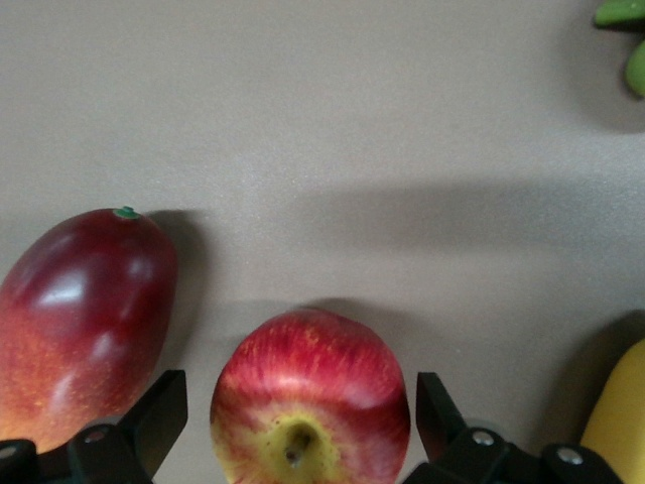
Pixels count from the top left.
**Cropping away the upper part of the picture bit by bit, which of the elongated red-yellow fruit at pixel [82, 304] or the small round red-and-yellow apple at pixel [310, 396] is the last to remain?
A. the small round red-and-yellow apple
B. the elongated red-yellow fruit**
A. the small round red-and-yellow apple

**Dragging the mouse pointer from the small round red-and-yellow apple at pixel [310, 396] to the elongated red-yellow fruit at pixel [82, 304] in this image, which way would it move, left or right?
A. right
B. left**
B. left

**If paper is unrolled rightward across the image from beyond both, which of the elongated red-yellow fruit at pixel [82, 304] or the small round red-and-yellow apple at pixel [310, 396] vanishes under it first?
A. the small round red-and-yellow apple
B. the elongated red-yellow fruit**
B. the elongated red-yellow fruit

